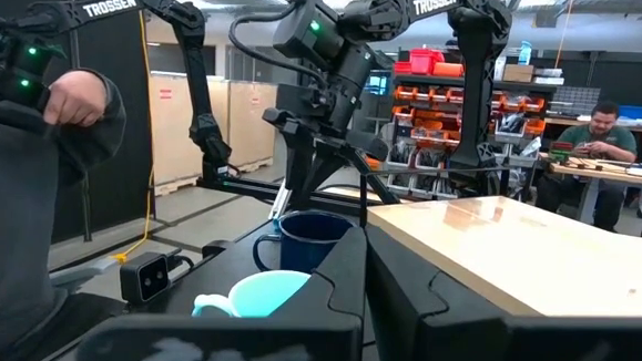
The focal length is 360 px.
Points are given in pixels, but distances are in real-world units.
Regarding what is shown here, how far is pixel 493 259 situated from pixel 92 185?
2.605 metres

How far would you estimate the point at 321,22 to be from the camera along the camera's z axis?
425 mm

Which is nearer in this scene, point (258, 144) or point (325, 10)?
point (325, 10)

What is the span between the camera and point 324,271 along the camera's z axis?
7.4cm

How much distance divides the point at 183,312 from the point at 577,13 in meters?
4.517

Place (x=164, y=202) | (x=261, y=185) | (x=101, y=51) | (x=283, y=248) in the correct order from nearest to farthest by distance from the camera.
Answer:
(x=283, y=248)
(x=261, y=185)
(x=101, y=51)
(x=164, y=202)

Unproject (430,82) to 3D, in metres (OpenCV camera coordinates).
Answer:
(0.660, -0.589, 2.141)

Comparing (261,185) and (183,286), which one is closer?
(183,286)

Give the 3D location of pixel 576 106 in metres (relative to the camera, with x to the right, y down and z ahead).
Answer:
(2.503, -0.723, 3.446)

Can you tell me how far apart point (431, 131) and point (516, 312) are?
7.084 feet

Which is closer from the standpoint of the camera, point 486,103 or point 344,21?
point 344,21

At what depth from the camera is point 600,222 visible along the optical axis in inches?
88.90

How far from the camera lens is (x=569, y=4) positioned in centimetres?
351.8

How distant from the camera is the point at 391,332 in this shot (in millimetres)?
74

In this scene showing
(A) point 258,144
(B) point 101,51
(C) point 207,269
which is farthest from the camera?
(A) point 258,144

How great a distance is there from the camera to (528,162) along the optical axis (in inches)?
74.52

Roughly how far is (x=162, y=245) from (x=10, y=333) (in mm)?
1883

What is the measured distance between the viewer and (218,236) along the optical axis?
2.620 m

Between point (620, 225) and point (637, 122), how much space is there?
1.010 metres

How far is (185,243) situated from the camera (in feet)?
8.079

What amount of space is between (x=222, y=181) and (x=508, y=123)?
167.9 cm

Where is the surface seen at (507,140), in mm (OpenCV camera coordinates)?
(1029, -223, 1955)

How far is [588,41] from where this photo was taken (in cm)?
349.7
